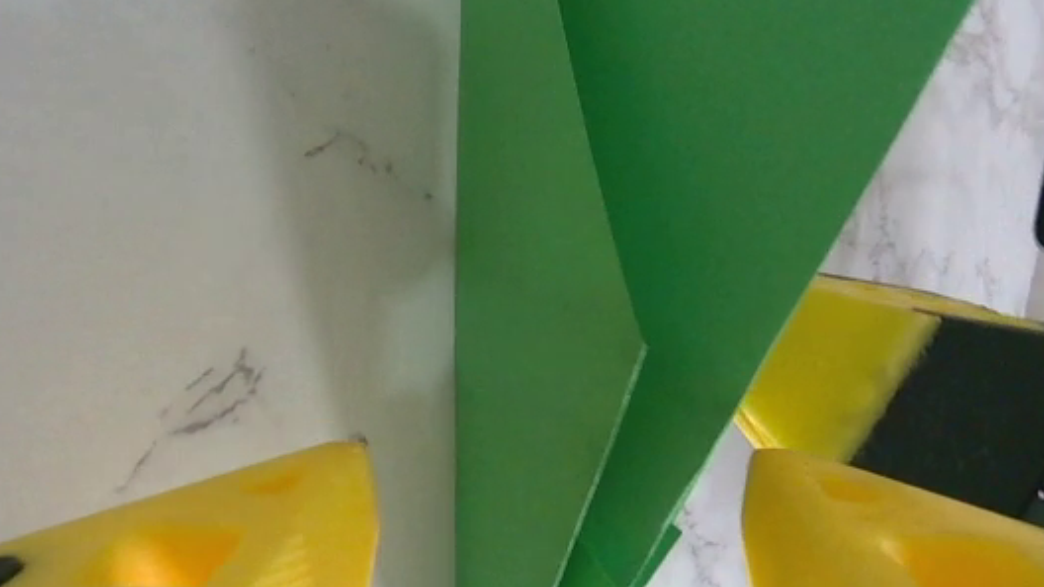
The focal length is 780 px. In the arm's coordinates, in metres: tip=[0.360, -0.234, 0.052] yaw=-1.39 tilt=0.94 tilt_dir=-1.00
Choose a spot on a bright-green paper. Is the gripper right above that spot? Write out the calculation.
Bright-green paper: pixel (716, 10)
Where the gripper would land: (356, 400)
Error right in the image ≈ 0.022 m
Error up in the image ≈ 0.057 m
Image right, in the arm's axes = (cos(yaw), sin(yaw)) = (cos(-1.39), sin(-1.39)) = (0.180, -0.984)
Image up, in the arm's axes = (-sin(yaw), cos(yaw)) = (0.984, 0.180)
Move = error right · image right + error up · image up = 0.022 · (0.180, -0.984) + 0.057 · (0.984, 0.180) = (0.060, -0.011) m
New position = tip + move = (0.360, -0.234) + (0.060, -0.011) = (0.420, -0.245) m
Distance to move = √(0.060² + (-0.011)²) = 0.061 m
Lined up (within 0.02 m)? 0.061 ≥ 0.02, so no
